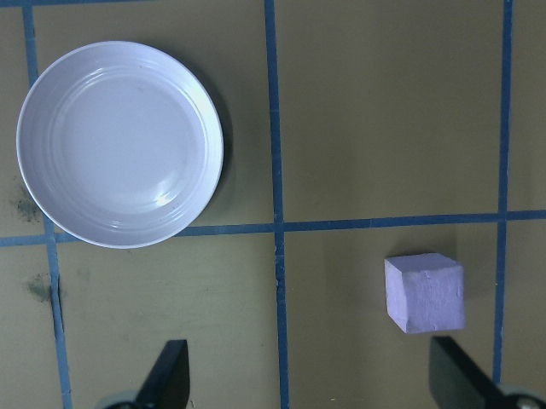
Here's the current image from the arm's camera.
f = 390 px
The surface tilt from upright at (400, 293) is 4 degrees.
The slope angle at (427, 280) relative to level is 2 degrees.
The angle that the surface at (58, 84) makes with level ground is 38 degrees.
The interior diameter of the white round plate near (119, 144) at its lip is 188 millimeters.
